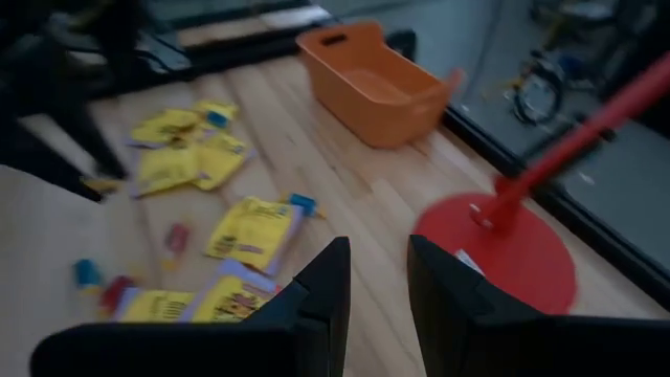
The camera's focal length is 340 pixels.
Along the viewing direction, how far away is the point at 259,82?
The camera is 53.6 centimeters from the point at 259,82.
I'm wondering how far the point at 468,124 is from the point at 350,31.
The distance is about 22.5 centimeters.
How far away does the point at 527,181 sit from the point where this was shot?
I'd estimate 26.5 centimeters.
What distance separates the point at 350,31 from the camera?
The point at 350,31 sits about 51.1 centimeters away.
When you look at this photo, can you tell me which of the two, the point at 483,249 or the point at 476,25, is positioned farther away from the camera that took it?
Farther: the point at 476,25
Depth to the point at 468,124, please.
It's roughly 44.8 centimeters from the lens.
